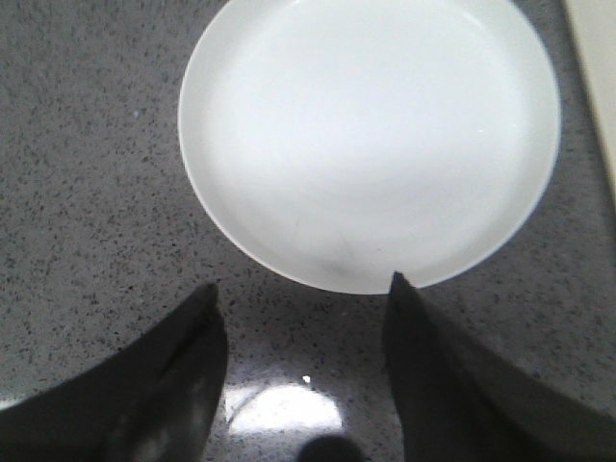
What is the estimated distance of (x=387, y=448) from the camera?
0.690 ft

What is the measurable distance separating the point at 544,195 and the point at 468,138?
0.045 metres

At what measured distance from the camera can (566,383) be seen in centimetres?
20.9

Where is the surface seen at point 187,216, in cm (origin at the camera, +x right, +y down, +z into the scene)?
(-6.5, 0.3, 25.2)

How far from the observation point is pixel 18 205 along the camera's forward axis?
265 mm

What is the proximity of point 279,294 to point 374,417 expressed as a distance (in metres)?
0.071

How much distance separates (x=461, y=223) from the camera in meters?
0.231

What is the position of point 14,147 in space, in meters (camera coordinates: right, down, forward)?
(-0.169, -0.036, 0.274)

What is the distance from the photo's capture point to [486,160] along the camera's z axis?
0.237m

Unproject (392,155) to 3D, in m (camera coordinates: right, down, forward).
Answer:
(0.043, -0.028, 0.243)

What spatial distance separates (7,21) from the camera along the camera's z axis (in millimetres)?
299

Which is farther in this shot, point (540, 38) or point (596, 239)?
point (540, 38)

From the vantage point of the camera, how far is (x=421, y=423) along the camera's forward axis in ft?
0.321

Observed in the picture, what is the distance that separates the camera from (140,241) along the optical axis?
0.251 m

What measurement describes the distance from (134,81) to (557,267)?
24.5 cm

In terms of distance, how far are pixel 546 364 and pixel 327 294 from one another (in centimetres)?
10.2

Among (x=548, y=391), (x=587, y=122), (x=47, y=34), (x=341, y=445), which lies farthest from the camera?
(x=47, y=34)

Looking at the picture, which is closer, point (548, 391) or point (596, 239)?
point (548, 391)

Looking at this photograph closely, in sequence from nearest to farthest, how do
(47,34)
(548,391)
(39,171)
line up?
(548,391), (39,171), (47,34)

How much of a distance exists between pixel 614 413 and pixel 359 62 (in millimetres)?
206

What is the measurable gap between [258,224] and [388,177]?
0.070 m

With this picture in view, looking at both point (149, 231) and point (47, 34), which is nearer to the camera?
point (149, 231)

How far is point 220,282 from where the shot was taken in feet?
0.790
